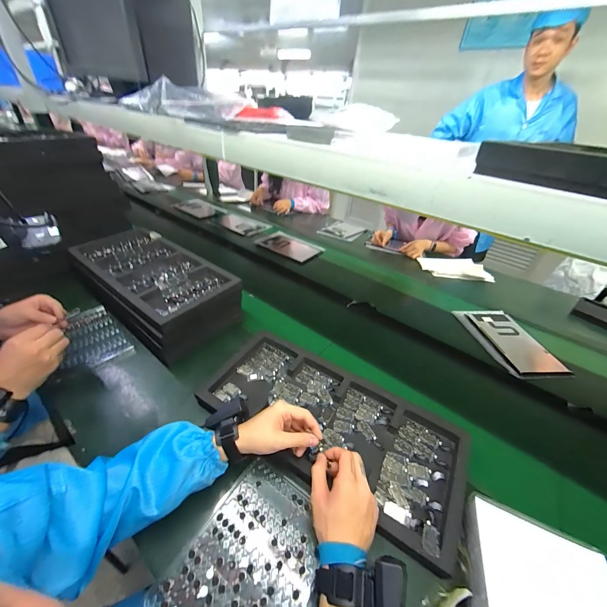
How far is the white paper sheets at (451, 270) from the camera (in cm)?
116.3
